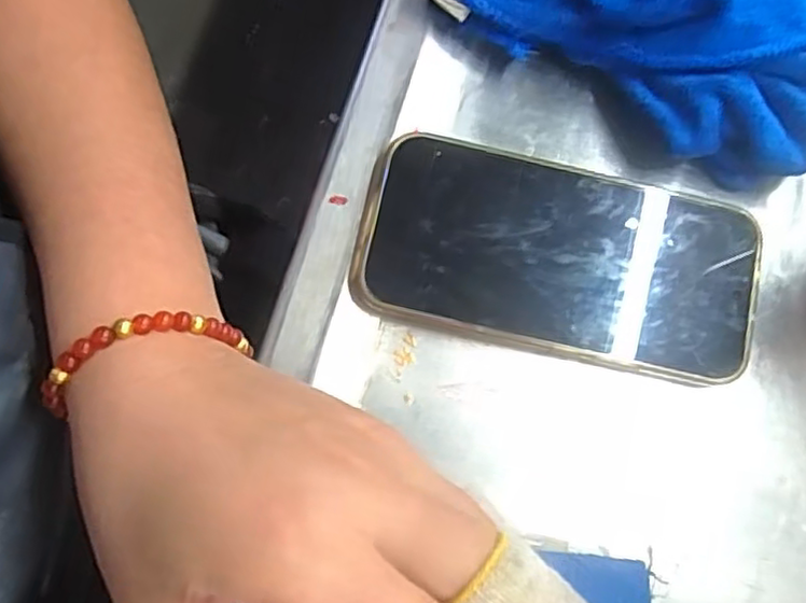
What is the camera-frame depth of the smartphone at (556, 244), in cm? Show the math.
Opposite edges: (364, 215), (754, 306)
Physical span parallel to the image plane ≈ 16.3 cm
Apparent span = √((754 - 364)² + (306 - 215)²) = 400 px
Focal length ≈ 700 px
Distance from the camera = focal length × physical span / apparent span = 700 × 16.3 / 400 = 28.5 cm
